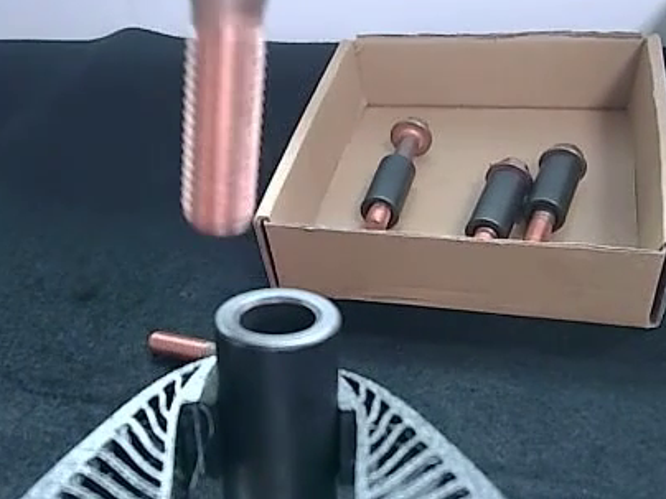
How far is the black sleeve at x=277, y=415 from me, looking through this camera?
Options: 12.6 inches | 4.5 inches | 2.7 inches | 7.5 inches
4.5 inches
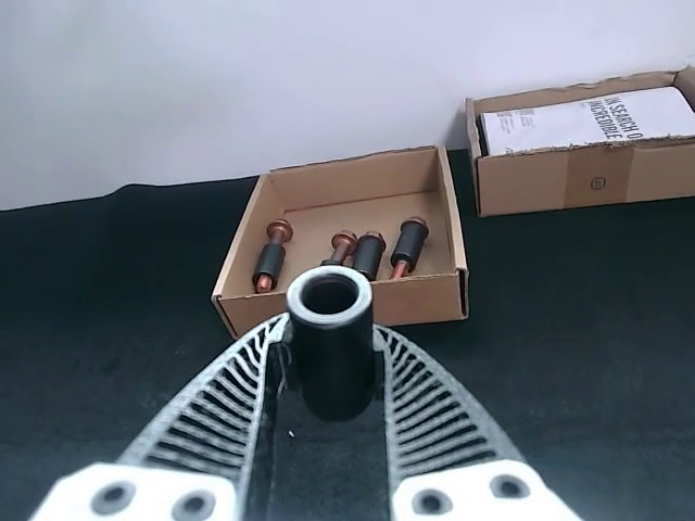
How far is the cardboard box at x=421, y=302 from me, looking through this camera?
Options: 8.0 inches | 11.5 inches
11.5 inches
